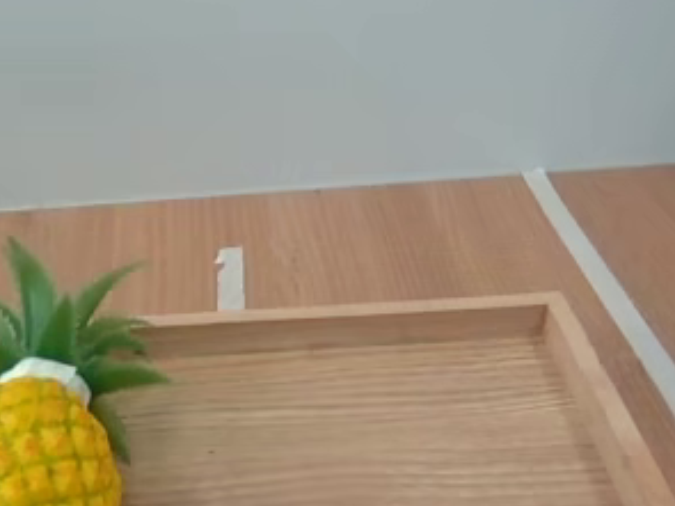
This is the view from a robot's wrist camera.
(1) When you look at this picture and think about how far things are from the camera, which would you say is nearer, the pineapple at (14, 495) or the spot at pixel (625, 376)?
Solution: the pineapple at (14, 495)
(2) What's the z-distance of the spot at pixel (90, 275) from the camera? Report lengths in millimetres.
Solution: around 415 mm
(3) Would you say the spot at pixel (671, 298) sits under 570 mm away from the camera? Answer yes or no.
Solution: yes
(4) Range to the spot at pixel (165, 415)? Report lengths in millimetres.
Solution: around 314 mm
(5) Camera-to-spot at pixel (172, 346) range? Report lengths in millimetres.
Solution: around 340 mm
(6) What's the as-the-crow-flies distance from the spot at pixel (625, 376) to the spot at pixel (172, 346)? Report lengths in millimetres.
Solution: around 173 mm
(7) what is distance of the spot at pixel (120, 90) to the camera
Report lengths in millimetres.
Solution: around 449 mm
(8) What is the true 3D distance from the spot at pixel (671, 298) to the spot at pixel (120, 90)? Report lengths in millimetres.
Solution: around 276 mm
